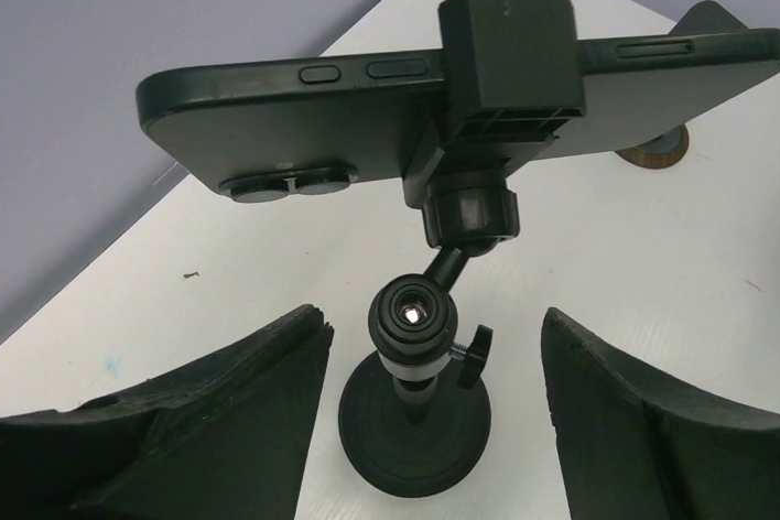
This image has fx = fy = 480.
the phone depth value: 9.0 cm
hand lateral shift for the phone: Left 3.2 cm
